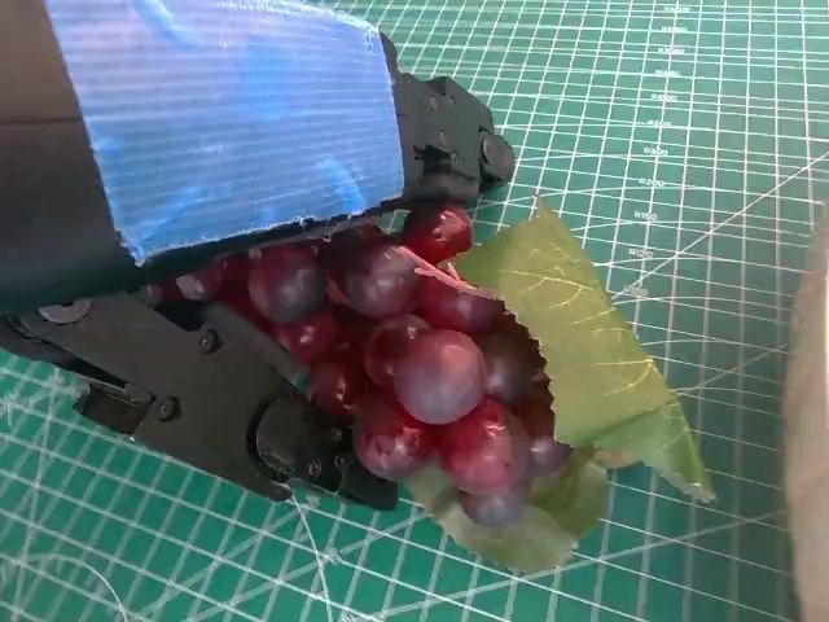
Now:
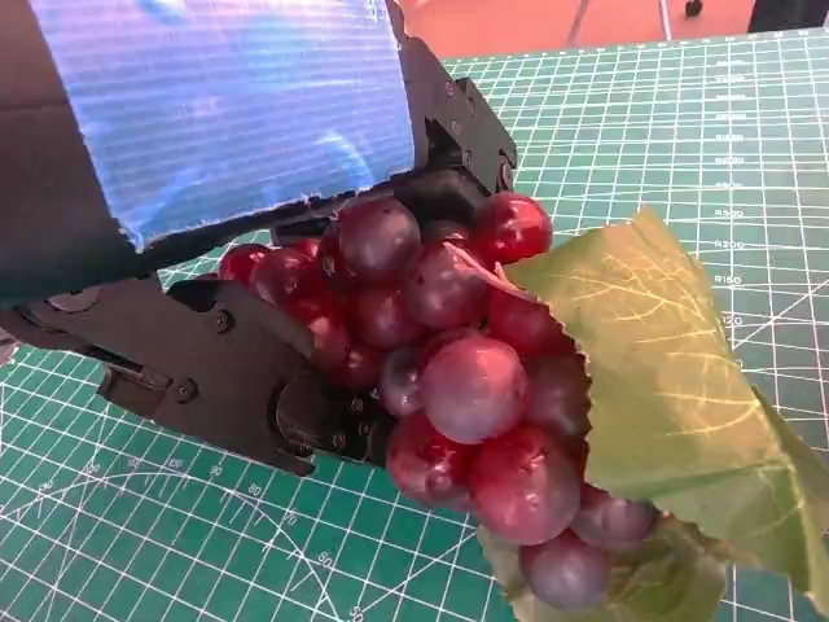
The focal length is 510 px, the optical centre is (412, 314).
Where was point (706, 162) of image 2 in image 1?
[643, 98]
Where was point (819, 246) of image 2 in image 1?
[726, 188]
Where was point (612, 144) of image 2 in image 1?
[559, 72]
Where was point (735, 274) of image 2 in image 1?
[652, 211]
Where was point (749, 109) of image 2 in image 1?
[689, 44]
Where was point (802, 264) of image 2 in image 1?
[709, 204]
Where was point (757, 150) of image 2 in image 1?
[689, 89]
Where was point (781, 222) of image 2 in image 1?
[699, 163]
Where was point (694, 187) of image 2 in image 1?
[629, 123]
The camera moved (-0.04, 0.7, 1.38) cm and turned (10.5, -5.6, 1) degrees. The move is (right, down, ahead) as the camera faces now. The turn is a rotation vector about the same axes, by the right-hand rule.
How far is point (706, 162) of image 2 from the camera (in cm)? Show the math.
Same point in image 1: (643, 98)
Lens distortion: small
Corrected for the turn = (643, 98) rotated by (-10.5, 5.6, -1) degrees = (687, 190)
Shift in y = 190 - 162 = 28 px
Pixels from centre = 190 - 314 = -124 px
Depth = (focal length * move down - pixels from centre * move ahead) / shift = (510 * 0.7 - (-124) * 1.38) / 28 = (357 - (-171.12)) / 28 = 528.12 / 28 = 18.9 cm
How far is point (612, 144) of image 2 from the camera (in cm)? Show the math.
Same point in image 1: (559, 72)
Lens distortion: small
Corrected for the turn = (559, 72) rotated by (-10.5, 5.6, -1) degrees = (599, 170)
Shift in y = 170 - 144 = 26 px
Pixels from centre = 170 - 314 = -144 px
Depth = (focal length * move down - pixels from centre * move ahead) / shift = (510 * 0.7 - (-144) * 1.38) / 26 = (357 - (-198.72)) / 26 = 555.72 / 26 = 21.4 cm
